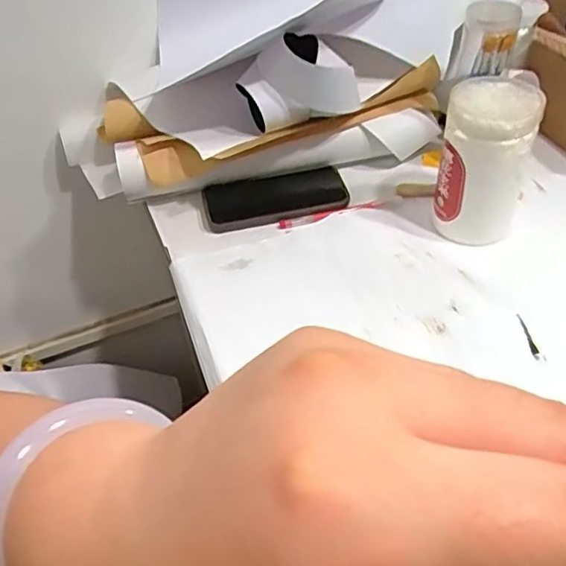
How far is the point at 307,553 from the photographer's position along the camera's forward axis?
10.1 cm

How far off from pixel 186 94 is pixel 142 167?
100 mm

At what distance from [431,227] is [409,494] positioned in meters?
0.566

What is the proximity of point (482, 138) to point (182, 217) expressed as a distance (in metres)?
0.334

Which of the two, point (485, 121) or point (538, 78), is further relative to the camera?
point (538, 78)

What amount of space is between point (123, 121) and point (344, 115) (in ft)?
0.936

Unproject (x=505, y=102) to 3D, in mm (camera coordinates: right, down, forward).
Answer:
(204, -165, 542)

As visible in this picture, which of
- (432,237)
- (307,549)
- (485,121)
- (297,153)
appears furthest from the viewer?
(297,153)

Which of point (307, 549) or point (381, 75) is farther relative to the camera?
point (381, 75)

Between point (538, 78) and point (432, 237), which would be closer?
point (432, 237)

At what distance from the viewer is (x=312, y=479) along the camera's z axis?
0.103 m

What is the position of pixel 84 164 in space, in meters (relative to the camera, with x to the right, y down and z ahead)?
(-0.267, -0.160, 0.795)

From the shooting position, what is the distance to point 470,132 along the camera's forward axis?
0.548m

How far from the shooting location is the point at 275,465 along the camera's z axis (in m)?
0.106

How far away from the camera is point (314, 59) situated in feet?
2.050

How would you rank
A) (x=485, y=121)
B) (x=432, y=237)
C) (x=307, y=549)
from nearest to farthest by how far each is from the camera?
(x=307, y=549), (x=485, y=121), (x=432, y=237)

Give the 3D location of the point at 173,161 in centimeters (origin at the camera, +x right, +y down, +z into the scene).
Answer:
(-12.5, -13.9, 68.1)

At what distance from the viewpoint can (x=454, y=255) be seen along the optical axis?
0.616 m

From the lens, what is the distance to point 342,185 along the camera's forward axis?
2.416 ft

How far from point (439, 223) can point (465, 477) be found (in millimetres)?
551

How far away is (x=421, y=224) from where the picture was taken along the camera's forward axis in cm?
64.4

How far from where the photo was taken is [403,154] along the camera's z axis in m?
0.739

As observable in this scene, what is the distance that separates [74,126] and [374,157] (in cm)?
40.1
